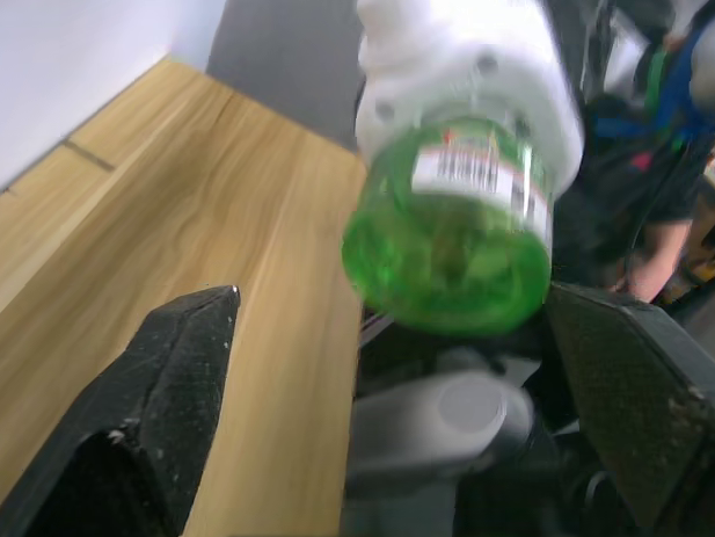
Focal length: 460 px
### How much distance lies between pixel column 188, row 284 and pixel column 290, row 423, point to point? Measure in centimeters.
Going straight from pixel column 188, row 284 to pixel column 290, row 423 covers 13.4 centimetres.

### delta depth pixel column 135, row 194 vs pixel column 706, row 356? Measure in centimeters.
Along the depth axis, pixel column 135, row 194 lies beyond pixel column 706, row 356 by 33.2 centimetres.

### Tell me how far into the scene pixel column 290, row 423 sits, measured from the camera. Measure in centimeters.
The camera is separated from pixel column 290, row 423 by 33.7 centimetres.

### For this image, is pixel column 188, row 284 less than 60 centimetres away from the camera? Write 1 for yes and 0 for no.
1

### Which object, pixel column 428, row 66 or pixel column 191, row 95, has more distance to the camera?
Measured from the camera, the farther of pixel column 428, row 66 and pixel column 191, row 95 is pixel column 191, row 95.

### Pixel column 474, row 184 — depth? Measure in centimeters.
The scene depth at pixel column 474, row 184 is 9.1 centimetres.

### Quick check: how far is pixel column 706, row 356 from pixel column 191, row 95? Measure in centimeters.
From pixel column 706, row 356 to pixel column 191, row 95 it is 57.0 centimetres.

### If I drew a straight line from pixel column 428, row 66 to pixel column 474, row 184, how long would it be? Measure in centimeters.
Going straight from pixel column 428, row 66 to pixel column 474, row 184 covers 3.0 centimetres.

